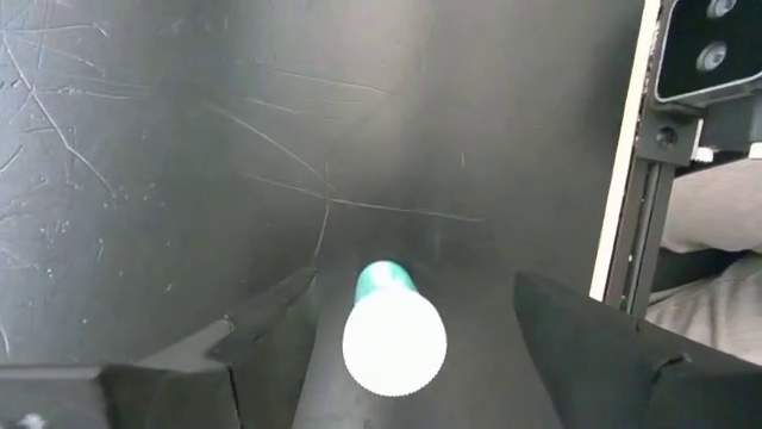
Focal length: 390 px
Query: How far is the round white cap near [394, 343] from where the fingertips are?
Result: About 2 cm.
